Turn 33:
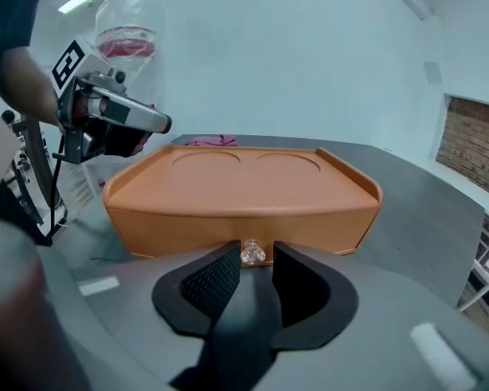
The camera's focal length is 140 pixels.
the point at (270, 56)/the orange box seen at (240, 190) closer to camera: the orange box seen at (240, 190)
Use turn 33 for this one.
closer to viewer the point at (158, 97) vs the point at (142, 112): the point at (142, 112)
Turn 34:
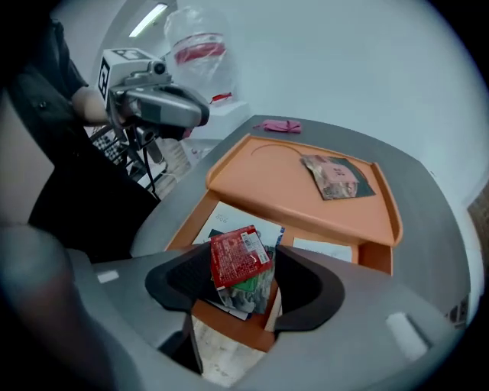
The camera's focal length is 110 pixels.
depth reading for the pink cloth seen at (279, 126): 399mm
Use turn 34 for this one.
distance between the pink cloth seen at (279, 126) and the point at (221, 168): 370mm
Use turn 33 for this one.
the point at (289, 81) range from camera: 531mm
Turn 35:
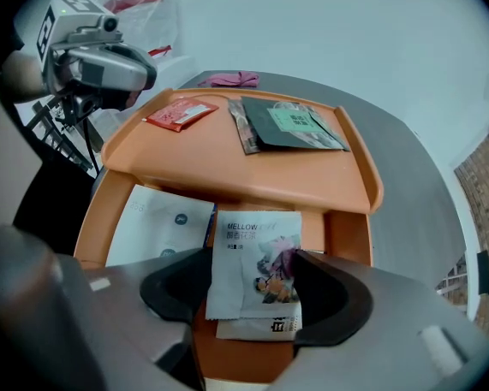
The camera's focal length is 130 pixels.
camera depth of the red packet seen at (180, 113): 111mm
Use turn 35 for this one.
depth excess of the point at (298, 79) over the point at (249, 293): 321mm
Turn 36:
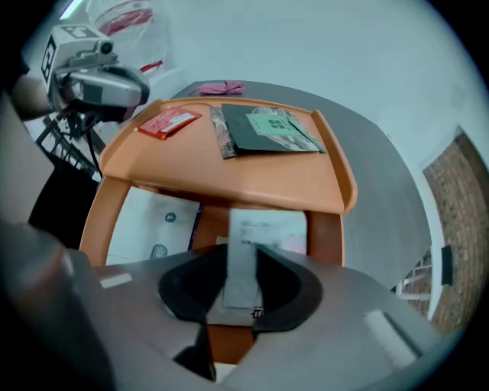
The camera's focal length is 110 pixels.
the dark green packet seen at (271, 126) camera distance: 95mm
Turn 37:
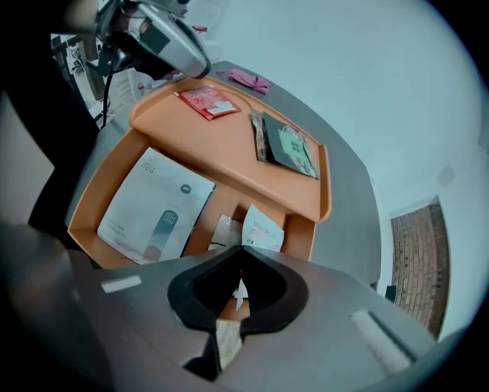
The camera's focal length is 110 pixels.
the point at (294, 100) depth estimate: 430mm
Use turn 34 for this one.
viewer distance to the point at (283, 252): 77mm
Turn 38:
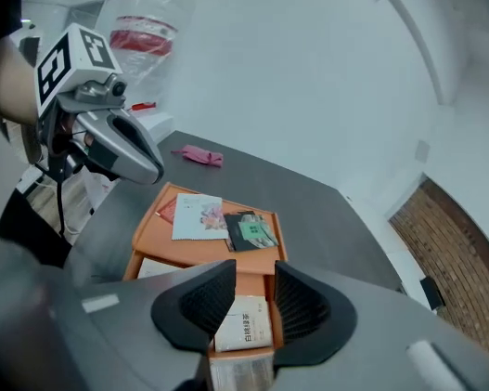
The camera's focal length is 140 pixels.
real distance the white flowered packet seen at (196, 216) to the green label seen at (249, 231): 95mm
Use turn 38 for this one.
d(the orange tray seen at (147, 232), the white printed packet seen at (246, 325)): 201mm
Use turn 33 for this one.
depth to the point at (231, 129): 659mm
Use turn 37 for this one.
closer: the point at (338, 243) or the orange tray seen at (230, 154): the orange tray seen at (230, 154)
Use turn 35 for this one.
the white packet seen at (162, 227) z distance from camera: 111mm
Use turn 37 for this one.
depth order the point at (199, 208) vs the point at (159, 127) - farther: the point at (199, 208)
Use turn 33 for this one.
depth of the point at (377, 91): 528mm
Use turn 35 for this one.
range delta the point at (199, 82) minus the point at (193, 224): 237mm
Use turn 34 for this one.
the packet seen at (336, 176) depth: 117mm
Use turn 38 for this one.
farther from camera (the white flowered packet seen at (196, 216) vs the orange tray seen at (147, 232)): the white flowered packet
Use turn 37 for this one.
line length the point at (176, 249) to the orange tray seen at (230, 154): 111mm
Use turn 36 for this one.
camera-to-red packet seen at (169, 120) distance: 104mm
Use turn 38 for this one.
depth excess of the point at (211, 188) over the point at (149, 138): 263mm
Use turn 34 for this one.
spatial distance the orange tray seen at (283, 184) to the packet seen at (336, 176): 69mm
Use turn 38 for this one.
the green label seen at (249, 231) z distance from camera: 245mm
